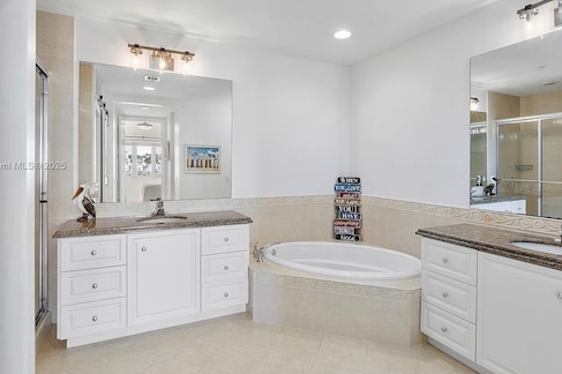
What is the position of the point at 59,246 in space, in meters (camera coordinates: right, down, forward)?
(-1.54, 0.41, 2.39)

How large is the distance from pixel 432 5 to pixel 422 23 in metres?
0.34

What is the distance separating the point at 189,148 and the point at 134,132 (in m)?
0.52

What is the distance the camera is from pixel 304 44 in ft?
10.9

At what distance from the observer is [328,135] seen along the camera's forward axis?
3977 mm

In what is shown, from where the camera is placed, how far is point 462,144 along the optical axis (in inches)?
108

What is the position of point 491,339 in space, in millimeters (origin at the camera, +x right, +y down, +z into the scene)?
(1255, 906, 2038)

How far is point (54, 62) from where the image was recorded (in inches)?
107

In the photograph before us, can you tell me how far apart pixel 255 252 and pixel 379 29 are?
2.38 meters

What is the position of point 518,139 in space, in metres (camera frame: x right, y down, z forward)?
(1.71, -0.35, 2.36)

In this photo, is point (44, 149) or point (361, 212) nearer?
point (44, 149)

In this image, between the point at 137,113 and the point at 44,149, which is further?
the point at 137,113

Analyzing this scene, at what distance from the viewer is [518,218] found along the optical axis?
7.66ft

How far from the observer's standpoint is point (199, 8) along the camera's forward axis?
8.50 feet

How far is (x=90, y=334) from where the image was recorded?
8.26 feet

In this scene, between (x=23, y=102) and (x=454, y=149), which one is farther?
(x=454, y=149)

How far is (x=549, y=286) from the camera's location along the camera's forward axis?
5.70 feet

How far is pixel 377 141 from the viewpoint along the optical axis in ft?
12.0

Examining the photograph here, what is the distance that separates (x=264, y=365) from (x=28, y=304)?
4.69 ft

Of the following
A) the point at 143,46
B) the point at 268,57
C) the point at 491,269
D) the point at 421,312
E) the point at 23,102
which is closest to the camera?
the point at 23,102

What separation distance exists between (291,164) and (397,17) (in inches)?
70.4

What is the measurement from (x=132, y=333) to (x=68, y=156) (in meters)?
1.51

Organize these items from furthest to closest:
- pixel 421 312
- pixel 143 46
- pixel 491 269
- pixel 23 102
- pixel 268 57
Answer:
pixel 268 57
pixel 143 46
pixel 421 312
pixel 491 269
pixel 23 102
